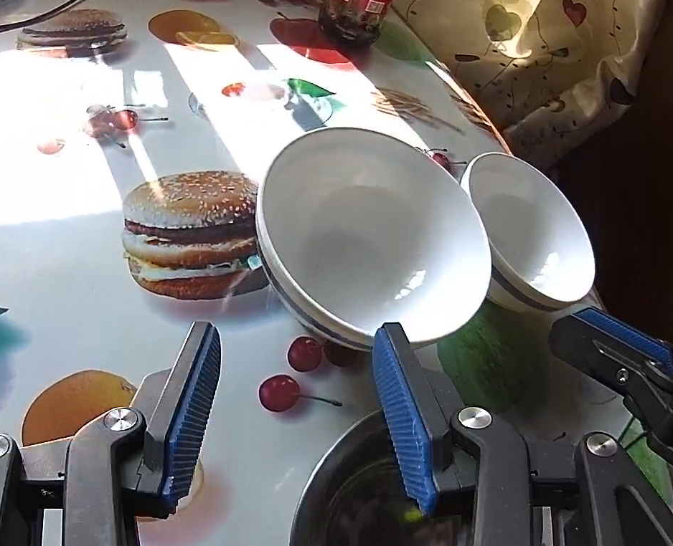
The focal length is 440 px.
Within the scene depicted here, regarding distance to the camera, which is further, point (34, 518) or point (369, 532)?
point (369, 532)

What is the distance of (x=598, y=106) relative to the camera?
1.751ft

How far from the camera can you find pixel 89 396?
6.69 inches

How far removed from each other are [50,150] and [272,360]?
17.9 cm

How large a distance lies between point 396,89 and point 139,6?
25.1 cm

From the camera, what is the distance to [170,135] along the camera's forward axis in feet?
0.84

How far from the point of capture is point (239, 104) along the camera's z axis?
293 mm

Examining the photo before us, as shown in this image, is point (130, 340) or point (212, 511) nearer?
point (212, 511)

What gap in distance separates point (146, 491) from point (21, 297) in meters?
0.16

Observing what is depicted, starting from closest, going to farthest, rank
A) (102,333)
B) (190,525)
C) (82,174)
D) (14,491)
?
(14,491) < (190,525) < (102,333) < (82,174)

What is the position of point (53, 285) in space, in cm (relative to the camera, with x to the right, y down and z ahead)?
(-13.8, 1.0, 18.5)

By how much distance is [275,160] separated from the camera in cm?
18.2

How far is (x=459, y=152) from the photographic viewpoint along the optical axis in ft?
1.20

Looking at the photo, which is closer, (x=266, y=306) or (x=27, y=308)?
(x=27, y=308)

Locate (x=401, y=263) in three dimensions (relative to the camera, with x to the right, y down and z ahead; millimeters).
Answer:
(33, -5, 222)

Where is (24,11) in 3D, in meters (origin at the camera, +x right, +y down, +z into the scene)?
(-0.265, -0.219, 0.258)

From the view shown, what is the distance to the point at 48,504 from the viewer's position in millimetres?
62

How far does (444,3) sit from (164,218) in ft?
1.59

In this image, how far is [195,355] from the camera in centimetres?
10.4

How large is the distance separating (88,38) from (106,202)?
16.7 cm

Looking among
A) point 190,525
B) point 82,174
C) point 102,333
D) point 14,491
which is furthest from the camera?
point 82,174

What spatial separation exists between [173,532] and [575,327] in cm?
18.7

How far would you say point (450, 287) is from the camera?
20.4 centimetres
